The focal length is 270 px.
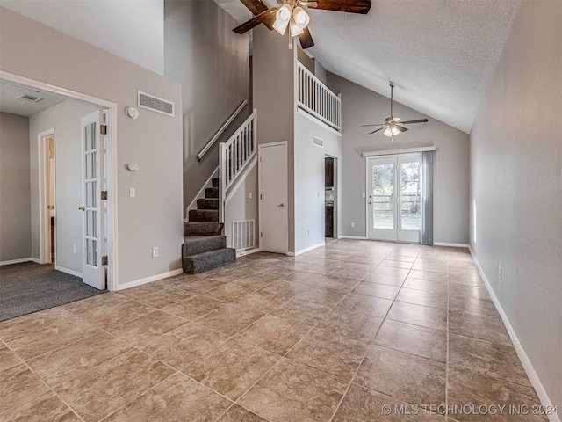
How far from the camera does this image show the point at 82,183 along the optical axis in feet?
12.4

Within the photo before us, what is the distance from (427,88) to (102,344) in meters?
5.32

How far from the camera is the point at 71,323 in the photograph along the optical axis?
2.42 metres

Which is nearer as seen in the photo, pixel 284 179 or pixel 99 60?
pixel 99 60

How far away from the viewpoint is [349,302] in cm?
287

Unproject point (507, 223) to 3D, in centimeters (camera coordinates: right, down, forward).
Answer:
(195, 11, 235)

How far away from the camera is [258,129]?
5641mm

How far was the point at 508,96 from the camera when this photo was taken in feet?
7.55

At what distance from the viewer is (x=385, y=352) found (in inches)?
76.9

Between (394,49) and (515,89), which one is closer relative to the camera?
(515,89)

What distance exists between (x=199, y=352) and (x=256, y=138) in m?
4.49

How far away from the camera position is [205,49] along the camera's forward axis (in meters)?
6.00

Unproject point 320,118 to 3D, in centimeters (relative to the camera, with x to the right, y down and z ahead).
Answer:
(90, -213, 624)

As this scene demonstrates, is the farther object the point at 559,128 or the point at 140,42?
the point at 140,42

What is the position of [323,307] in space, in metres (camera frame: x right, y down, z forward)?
(0.43, 0.98, 2.76)

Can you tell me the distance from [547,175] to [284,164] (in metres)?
4.13

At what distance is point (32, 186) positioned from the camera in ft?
16.1

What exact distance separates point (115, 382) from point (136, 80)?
330cm

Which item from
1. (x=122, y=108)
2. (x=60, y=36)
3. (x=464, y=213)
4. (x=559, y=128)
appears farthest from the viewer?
(x=464, y=213)

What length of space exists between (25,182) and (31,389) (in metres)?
4.83

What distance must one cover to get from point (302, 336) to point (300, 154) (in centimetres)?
388

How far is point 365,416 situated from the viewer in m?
1.37

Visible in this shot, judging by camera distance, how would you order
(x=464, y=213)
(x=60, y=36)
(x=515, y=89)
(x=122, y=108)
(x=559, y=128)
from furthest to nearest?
(x=464, y=213) → (x=122, y=108) → (x=60, y=36) → (x=515, y=89) → (x=559, y=128)
